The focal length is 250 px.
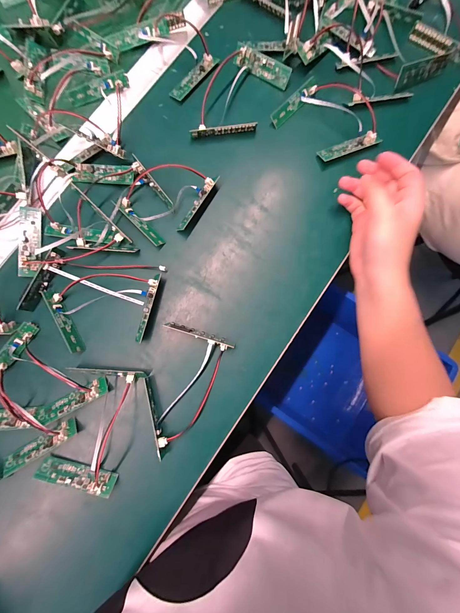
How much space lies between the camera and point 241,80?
1.163 ft

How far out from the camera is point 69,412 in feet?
0.922

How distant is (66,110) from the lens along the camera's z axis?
34.1 centimetres

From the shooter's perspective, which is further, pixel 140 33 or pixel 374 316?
pixel 140 33

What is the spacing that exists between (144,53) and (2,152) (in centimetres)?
24.8

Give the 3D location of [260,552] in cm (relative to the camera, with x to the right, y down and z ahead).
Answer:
(2.5, 19.9, 20.2)

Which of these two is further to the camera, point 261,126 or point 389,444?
point 261,126

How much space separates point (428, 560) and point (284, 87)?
50.3 centimetres

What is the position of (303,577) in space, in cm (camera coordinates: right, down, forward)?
(5.2, 19.3, 17.8)

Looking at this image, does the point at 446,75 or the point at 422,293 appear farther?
the point at 422,293

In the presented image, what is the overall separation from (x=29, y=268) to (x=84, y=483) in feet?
0.849

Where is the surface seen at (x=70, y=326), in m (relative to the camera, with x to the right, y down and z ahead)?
(-0.192, 0.023, 0.300)

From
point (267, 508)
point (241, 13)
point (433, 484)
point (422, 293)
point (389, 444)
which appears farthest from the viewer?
point (422, 293)

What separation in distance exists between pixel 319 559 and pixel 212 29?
62.7 cm

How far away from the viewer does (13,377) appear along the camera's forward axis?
0.292 meters

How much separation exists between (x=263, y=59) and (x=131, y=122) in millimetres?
198

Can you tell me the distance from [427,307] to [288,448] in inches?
28.91

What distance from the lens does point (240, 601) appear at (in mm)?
181

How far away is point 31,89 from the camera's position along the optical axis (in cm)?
35.1

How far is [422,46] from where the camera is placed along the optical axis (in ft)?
1.175

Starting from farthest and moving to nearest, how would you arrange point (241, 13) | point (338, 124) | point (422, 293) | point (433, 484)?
point (422, 293), point (241, 13), point (338, 124), point (433, 484)

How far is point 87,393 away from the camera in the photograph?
0.925 feet

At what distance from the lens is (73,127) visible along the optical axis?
0.331 meters
